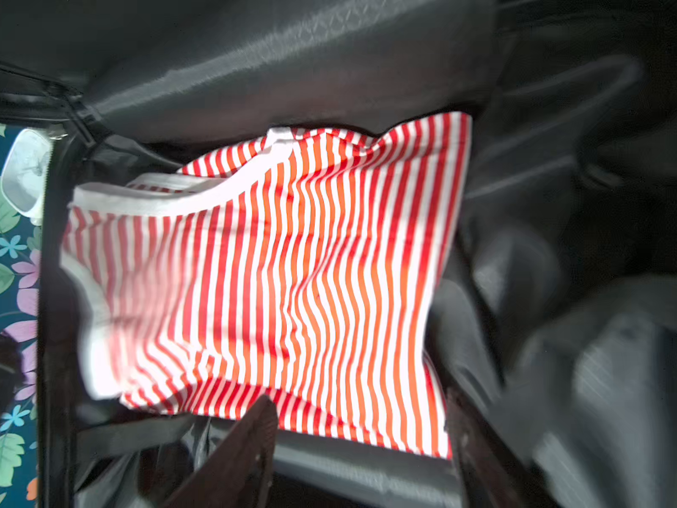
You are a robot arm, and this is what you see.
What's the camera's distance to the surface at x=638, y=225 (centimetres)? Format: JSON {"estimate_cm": 11.3}
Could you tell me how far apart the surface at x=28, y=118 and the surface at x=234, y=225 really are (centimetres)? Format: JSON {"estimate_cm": 14.4}
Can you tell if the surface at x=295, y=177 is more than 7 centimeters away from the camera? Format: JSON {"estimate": true}
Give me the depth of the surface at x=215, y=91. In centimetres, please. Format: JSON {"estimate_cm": 14.4}
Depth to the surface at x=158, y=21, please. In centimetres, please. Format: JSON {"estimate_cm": 13.3}
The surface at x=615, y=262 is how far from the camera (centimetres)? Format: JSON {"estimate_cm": 11.9}
